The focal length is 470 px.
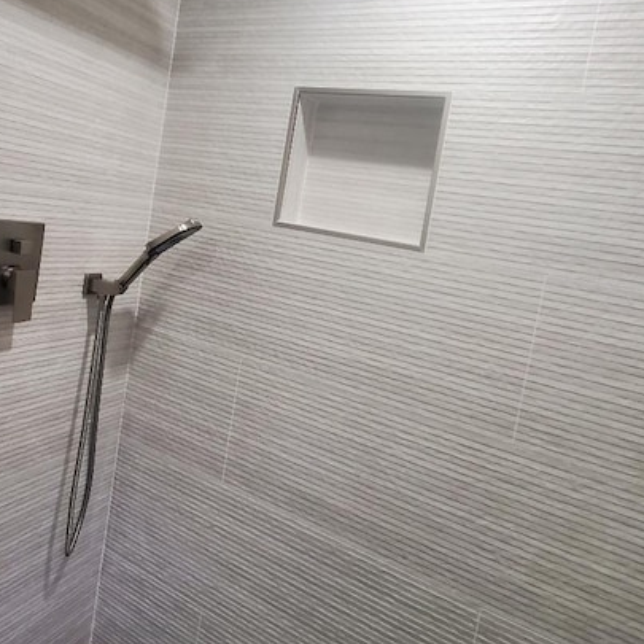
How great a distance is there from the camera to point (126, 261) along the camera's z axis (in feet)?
3.89

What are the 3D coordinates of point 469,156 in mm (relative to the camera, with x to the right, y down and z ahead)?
(274, -318, 876)

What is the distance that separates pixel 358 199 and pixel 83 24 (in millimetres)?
715

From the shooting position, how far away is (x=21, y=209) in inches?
35.1

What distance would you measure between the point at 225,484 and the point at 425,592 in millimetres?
475

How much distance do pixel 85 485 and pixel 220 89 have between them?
41.1 inches

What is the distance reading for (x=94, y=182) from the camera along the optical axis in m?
1.03

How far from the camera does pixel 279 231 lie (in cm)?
104

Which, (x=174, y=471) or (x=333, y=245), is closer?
(x=333, y=245)

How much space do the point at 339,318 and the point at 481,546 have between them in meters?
0.48

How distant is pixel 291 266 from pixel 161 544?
0.81m

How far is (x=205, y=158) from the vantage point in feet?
3.63

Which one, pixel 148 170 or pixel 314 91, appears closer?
pixel 314 91

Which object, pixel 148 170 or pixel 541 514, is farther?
pixel 148 170

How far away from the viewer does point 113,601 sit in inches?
53.9

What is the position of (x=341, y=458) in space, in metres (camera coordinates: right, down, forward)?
(0.03, 0.28, 1.04)

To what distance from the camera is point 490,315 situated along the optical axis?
35.2 inches

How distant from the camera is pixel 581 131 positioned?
805mm

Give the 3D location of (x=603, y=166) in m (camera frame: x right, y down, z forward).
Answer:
(0.47, -0.27, 0.80)

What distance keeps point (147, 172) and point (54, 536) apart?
0.95 meters

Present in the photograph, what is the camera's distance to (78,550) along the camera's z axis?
129cm
